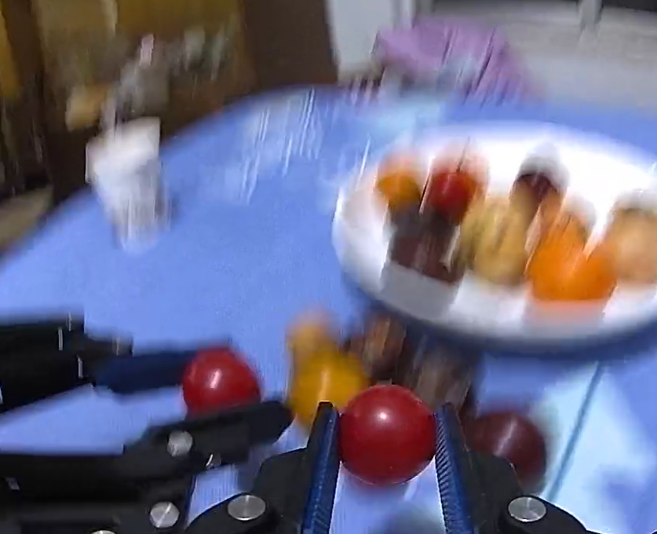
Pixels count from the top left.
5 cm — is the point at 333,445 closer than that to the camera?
nope
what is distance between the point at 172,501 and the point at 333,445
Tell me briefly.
Around 4.6 cm.
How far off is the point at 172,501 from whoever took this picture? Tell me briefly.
Close to 10.9 cm.
